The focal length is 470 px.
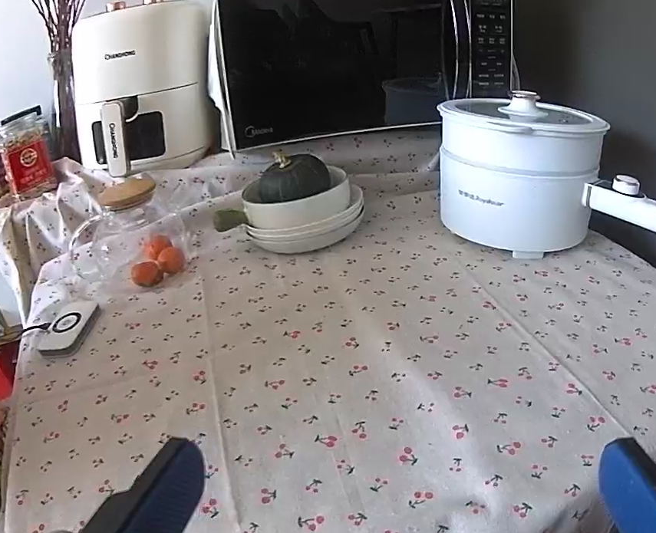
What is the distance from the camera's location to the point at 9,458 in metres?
0.361

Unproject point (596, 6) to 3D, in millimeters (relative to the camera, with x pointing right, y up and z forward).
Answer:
(439, 469, 631)

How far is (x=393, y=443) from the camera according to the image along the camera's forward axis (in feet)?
1.119

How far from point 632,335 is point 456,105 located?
15.12 inches

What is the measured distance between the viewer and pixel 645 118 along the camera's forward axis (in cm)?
59.5

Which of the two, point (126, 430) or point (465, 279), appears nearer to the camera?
point (126, 430)

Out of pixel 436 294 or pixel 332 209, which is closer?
pixel 436 294

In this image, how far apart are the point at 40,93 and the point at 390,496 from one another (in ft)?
3.213

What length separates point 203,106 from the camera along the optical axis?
75.0 centimetres

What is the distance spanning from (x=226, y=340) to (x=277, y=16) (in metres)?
0.437

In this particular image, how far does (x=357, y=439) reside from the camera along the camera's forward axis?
351 mm

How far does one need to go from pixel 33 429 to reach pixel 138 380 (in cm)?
12.7

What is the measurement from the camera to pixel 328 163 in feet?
2.411

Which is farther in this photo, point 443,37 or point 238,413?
point 443,37

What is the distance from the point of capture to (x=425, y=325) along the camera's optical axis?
46.0 cm

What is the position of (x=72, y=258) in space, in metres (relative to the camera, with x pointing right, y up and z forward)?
(-0.410, 0.021, 0.676)

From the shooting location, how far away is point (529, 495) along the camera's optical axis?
0.267 m

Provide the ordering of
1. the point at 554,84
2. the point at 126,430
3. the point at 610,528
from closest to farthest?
the point at 610,528
the point at 126,430
the point at 554,84

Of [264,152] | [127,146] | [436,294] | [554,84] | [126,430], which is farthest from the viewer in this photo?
[554,84]

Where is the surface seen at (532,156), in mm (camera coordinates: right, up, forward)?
(233, 132, 501)

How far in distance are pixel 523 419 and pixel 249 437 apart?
0.220 m

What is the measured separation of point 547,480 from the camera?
0.902ft

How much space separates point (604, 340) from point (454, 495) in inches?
9.39
